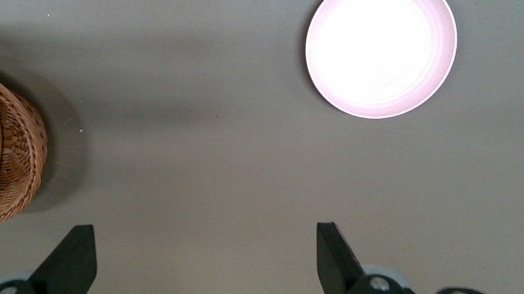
* **TCP correction for the pink plate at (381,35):** right by 21.9cm and up by 9.7cm
* **tool tip to the pink plate along axis:** 36.0cm
